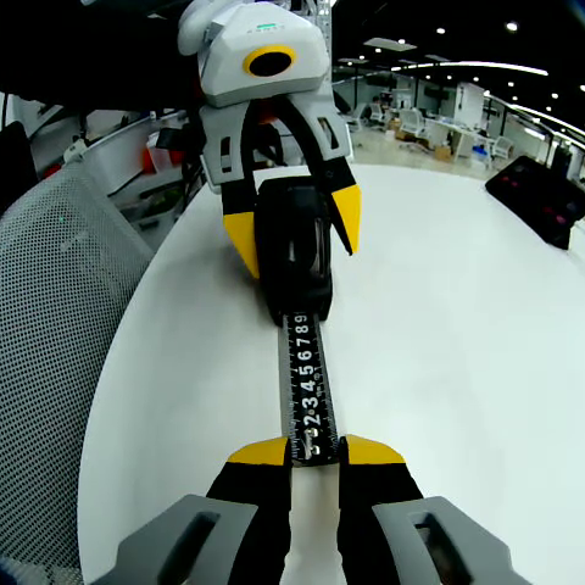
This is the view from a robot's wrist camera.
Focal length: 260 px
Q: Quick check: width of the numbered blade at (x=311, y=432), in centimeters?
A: Somewhere near 2.3cm.
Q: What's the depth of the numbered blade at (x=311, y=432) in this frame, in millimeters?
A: The camera is 116mm from the numbered blade at (x=311, y=432).
